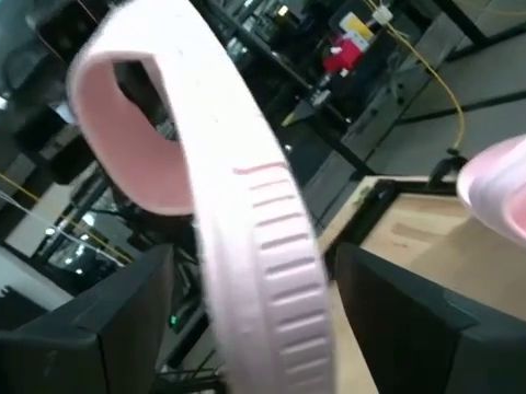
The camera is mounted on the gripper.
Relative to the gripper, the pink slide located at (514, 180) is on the right.
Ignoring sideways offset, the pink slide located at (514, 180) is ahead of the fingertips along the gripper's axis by 13cm.
